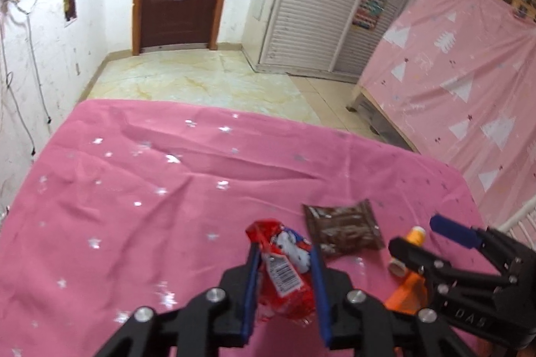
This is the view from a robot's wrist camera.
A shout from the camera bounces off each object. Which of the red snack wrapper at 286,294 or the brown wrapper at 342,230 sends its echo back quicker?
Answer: The red snack wrapper.
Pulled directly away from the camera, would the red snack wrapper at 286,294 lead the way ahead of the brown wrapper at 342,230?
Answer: No.
